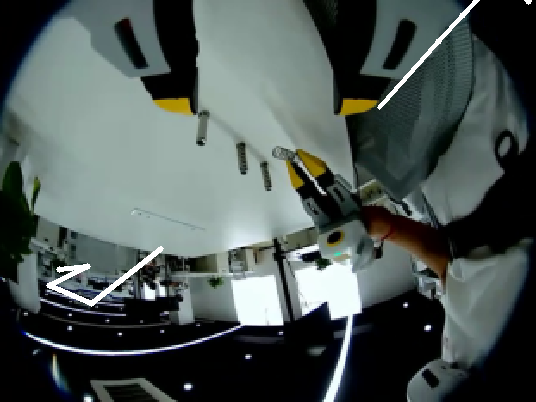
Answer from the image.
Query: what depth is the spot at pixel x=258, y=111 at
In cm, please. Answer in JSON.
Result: {"value_cm": 24.1}
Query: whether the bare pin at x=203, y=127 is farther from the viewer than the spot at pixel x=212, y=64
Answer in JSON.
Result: {"value": true}
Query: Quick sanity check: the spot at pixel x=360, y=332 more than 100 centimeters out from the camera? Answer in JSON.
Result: {"value": true}
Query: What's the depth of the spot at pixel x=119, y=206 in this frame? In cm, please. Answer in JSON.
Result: {"value_cm": 39.8}
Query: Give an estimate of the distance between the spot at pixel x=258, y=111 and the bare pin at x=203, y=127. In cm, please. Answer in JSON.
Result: {"value_cm": 8.5}
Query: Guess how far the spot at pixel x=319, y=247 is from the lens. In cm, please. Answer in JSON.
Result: {"value_cm": 25.0}
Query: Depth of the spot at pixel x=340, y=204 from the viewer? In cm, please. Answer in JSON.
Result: {"value_cm": 25.4}
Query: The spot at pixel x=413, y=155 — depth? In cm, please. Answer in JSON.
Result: {"value_cm": 22.6}
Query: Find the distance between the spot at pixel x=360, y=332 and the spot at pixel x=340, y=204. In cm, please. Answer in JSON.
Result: {"value_cm": 446.0}
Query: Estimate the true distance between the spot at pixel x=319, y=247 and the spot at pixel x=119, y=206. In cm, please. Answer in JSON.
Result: {"value_cm": 54.2}
